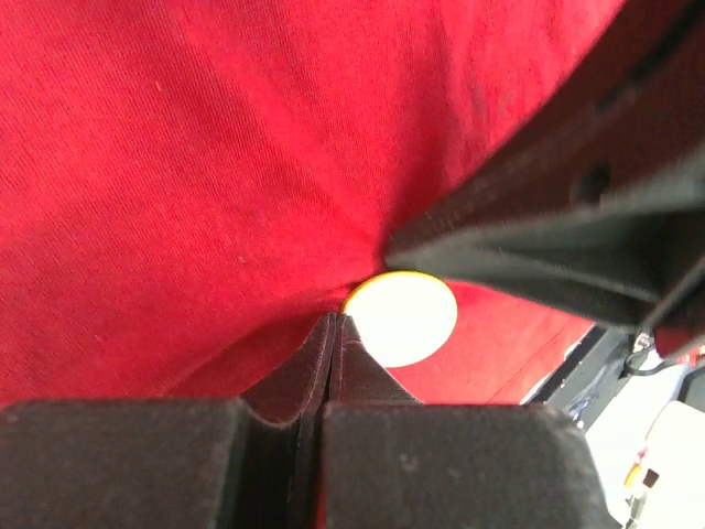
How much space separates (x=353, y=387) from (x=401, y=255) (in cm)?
6.7

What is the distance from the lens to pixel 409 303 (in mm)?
155

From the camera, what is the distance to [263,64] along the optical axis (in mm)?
103

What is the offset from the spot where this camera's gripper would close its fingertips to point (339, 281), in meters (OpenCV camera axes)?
(0.001, -0.015, -0.004)

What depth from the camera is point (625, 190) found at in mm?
77

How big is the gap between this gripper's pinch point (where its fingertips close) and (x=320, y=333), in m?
0.028

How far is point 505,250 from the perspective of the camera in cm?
12.2

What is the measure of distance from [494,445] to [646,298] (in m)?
0.102

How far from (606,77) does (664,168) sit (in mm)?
28

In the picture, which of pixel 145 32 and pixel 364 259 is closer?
pixel 145 32

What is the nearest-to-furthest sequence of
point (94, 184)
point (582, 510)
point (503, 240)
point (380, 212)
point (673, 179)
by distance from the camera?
point (582, 510) < point (673, 179) < point (94, 184) < point (503, 240) < point (380, 212)

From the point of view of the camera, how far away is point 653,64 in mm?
77

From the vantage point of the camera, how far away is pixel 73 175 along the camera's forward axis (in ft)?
0.289

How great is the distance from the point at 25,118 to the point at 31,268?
30 millimetres

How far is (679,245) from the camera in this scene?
0.316 feet

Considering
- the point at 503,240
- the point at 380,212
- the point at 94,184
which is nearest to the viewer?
the point at 94,184

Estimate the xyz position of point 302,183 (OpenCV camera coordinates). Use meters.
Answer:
(-0.015, -0.024, 0.122)

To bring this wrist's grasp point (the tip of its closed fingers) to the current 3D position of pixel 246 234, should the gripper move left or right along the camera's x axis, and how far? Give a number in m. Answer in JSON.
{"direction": "left", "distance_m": 0.023}

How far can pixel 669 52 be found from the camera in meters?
0.074

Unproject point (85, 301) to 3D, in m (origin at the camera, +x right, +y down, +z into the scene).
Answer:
(-0.062, 0.007, 0.099)

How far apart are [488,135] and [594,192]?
8.5cm

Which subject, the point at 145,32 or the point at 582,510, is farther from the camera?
the point at 145,32

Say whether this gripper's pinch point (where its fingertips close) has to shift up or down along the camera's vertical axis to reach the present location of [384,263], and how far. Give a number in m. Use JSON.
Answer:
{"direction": "up", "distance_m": 0.021}

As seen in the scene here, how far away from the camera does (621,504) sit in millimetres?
659

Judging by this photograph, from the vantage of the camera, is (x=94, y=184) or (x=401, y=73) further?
(x=401, y=73)

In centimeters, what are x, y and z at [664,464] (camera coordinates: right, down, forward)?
(47.0, 29.5, 64.8)

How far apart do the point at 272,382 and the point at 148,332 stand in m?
0.044
